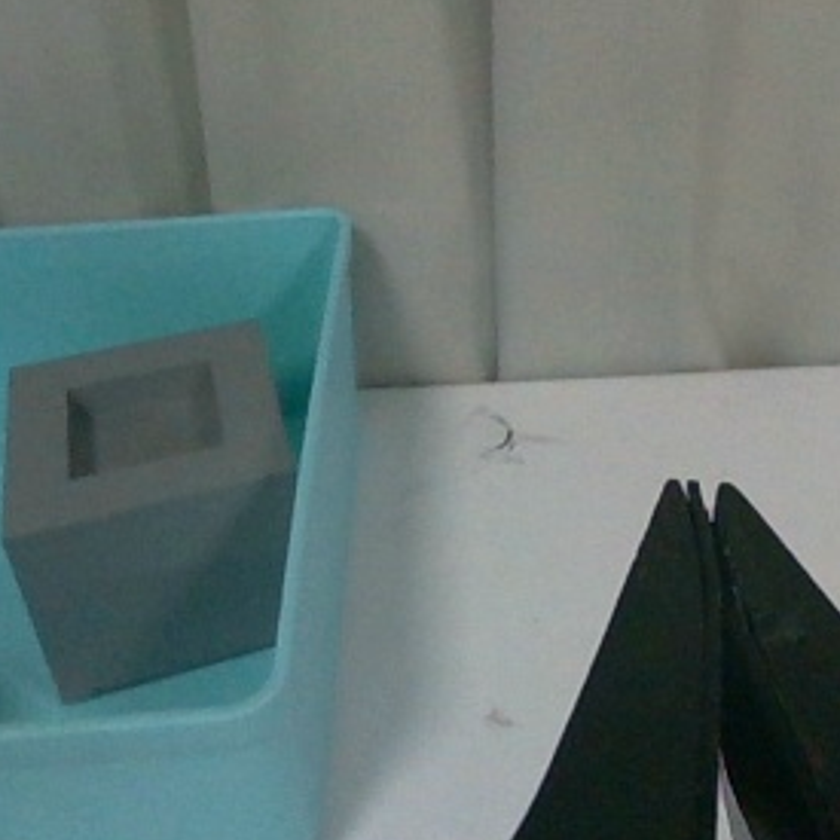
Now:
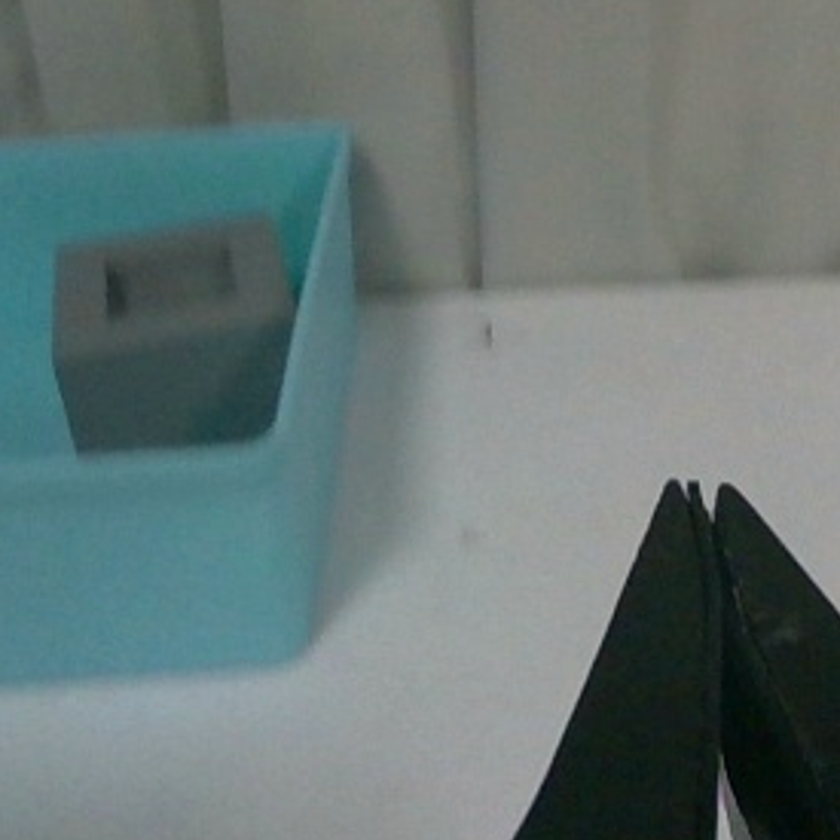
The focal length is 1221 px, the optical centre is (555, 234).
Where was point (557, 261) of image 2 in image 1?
[585, 348]
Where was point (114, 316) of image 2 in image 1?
[78, 469]
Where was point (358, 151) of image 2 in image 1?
[360, 235]
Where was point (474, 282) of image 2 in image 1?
[491, 375]
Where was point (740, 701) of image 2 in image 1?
on the gripper
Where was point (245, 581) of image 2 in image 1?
[241, 831]
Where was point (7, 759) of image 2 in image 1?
out of view
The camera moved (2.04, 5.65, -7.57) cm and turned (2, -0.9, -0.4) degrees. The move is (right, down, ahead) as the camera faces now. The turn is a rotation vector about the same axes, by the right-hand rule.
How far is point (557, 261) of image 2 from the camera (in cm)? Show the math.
Match in image 1: (585, 348)
Lens distortion: small
Without the rotation = (585, 348) rotated by (-2, 0.9, 0.4) degrees = (603, 391)
Disparity in y = 391 - 261 = 130 px
Pixels from centre = 391 - 234 = 157 px
Depth = (focal length × move down - pixels from centre × move ahead) / disparity = (1221 × 5.65 - 157 × (-7.57)) / 130 = (6898.65 - (-1188.49)) / 130 = 8087.14 / 130 = 62.2 cm
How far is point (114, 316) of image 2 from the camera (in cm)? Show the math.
Match in image 1: (78, 469)
Lens distortion: small
Without the rotation = (78, 469) rotated by (-2, 0.9, 0.4) degrees = (95, 509)
Disparity in y = 509 - 316 = 193 px
Pixels from centre = 509 - 234 = 275 px
Depth = (focal length × move down - pixels from centre × move ahead) / disparity = (1221 × 5.65 - 275 × (-7.57)) / 193 = (6898.65 - (-2081.75)) / 193 = 8980.4 / 193 = 46.5 cm
